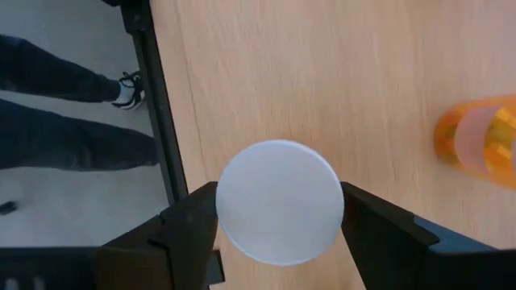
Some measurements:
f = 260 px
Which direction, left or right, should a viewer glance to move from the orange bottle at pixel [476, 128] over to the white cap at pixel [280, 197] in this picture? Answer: left
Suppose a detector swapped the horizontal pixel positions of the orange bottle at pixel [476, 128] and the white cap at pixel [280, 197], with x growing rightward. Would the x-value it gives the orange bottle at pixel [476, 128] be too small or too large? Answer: too small
